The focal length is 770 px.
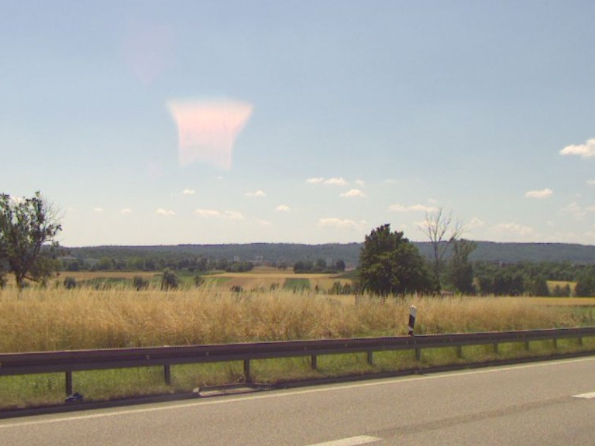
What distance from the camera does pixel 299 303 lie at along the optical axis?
74.6 ft

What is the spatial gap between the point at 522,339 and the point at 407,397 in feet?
38.8

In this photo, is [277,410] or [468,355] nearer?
[277,410]

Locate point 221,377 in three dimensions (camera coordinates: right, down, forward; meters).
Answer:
(-1.35, 2.65, 13.60)

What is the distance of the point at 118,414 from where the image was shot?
9.85 m

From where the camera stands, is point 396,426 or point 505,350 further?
point 505,350

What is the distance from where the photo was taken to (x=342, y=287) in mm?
22615

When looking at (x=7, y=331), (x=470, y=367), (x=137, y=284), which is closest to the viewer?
(x=7, y=331)

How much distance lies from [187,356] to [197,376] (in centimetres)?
81

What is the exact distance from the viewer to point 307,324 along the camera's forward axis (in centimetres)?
2077

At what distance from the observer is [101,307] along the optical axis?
19.0m

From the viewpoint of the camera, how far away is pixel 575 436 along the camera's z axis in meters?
9.14

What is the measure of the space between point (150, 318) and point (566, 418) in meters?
9.63

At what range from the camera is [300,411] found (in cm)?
1055

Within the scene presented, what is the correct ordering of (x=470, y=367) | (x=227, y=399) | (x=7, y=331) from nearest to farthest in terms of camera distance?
(x=227, y=399) < (x=7, y=331) < (x=470, y=367)

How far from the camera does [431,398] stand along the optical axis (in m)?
12.4

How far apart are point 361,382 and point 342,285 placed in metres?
8.01

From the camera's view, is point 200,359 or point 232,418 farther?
point 200,359

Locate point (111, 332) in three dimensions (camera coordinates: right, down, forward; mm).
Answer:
(-3812, 2159, 15434)

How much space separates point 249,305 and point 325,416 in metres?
12.2

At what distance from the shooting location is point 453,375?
16648mm

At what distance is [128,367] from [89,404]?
2.98 metres

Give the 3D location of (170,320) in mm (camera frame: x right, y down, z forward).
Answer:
(-2881, 2115, 17165)
